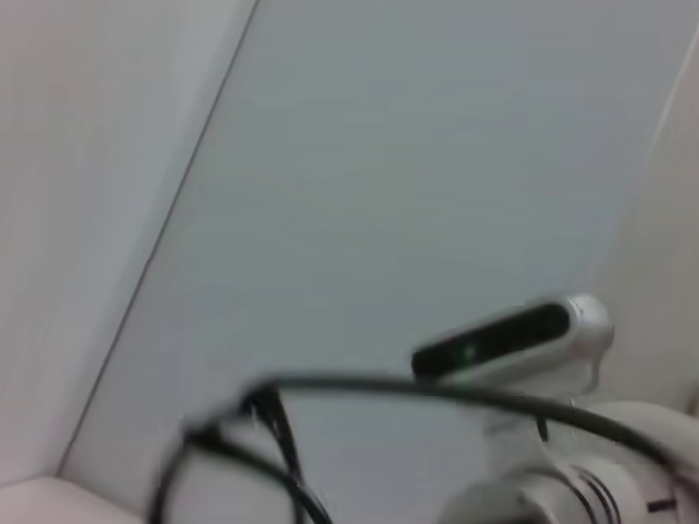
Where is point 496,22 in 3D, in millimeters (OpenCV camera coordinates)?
(133, -218, 785)

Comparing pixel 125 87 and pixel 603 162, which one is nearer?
pixel 125 87

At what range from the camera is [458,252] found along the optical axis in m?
0.769

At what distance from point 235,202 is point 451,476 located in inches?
12.33

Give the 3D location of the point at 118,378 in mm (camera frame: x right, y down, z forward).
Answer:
(-215, 108, 806)

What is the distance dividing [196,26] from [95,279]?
0.755ft

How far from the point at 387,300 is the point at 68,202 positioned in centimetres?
28.7

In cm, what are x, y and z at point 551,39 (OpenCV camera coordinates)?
(18.1, -20.0, 77.8)

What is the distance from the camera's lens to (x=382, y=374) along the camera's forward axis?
767 mm

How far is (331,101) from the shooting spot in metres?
0.800

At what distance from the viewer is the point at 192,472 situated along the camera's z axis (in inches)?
31.06

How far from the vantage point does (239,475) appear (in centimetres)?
78.1

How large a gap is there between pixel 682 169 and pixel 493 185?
37.89 inches

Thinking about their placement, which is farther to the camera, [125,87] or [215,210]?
[215,210]

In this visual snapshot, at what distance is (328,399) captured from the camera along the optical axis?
0.773 metres

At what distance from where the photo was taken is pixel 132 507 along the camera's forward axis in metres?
0.792

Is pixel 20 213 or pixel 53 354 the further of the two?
pixel 53 354

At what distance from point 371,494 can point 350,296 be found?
0.570 feet

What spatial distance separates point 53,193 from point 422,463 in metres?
0.381

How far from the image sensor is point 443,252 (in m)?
0.770

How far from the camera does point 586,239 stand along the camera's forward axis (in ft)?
2.492
